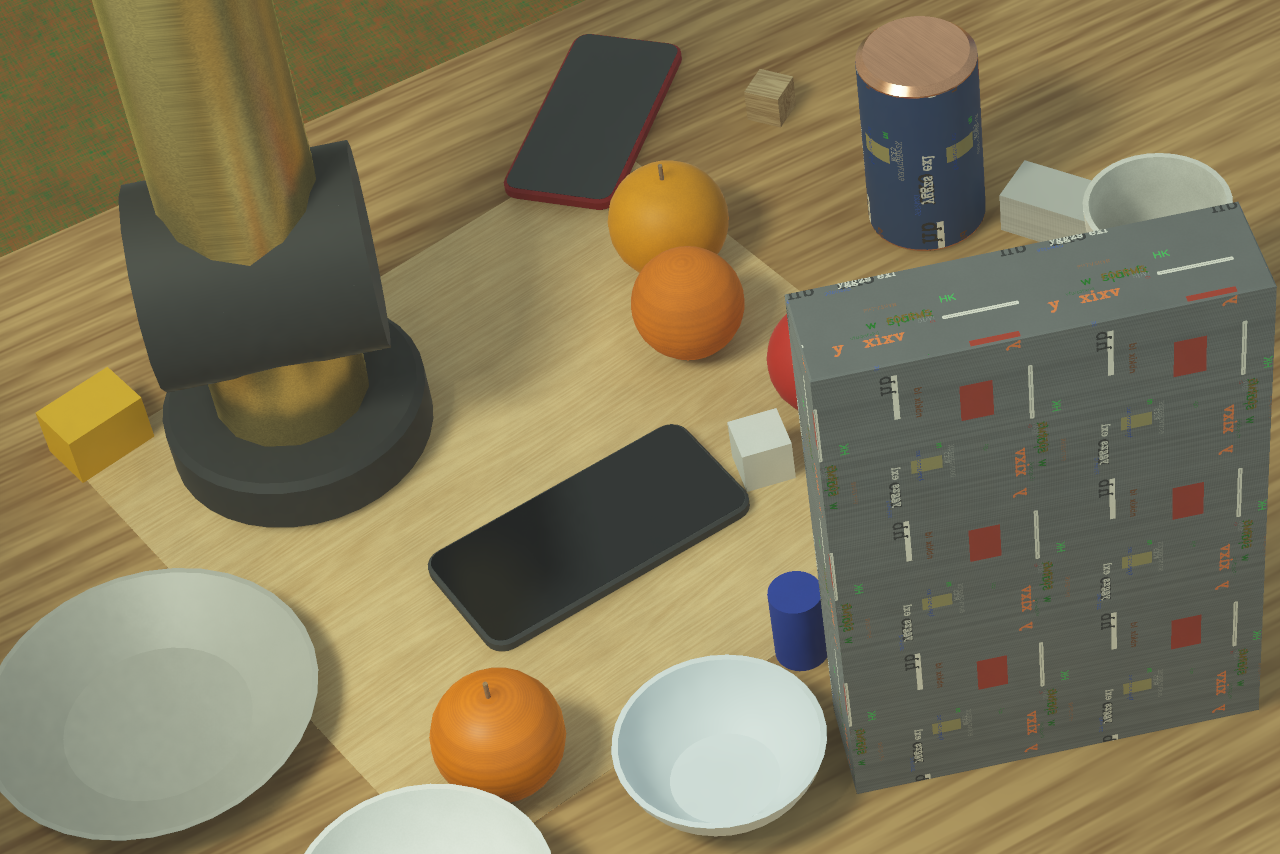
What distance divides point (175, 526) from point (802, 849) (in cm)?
40.6

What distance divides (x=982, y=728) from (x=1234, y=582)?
14.0cm

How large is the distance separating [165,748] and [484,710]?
0.18 m

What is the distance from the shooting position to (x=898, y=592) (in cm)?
140.3

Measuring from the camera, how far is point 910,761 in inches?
58.81

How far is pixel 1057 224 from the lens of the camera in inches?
68.15

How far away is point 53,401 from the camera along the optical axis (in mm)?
1710

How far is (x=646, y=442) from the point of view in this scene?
1.67m

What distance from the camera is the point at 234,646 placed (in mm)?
1606

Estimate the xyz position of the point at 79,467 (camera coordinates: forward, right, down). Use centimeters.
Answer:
(170.0, -30.5, 2.2)

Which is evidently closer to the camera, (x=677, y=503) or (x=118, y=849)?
(x=118, y=849)

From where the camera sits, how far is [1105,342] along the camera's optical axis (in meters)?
1.31

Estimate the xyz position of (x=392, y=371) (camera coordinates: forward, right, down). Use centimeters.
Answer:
(168.9, -13.4, -3.0)

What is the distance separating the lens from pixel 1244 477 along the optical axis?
138.6 centimetres

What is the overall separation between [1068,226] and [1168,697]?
1.103 feet

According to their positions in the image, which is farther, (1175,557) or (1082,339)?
(1175,557)

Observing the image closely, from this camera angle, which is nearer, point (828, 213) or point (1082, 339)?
point (1082, 339)
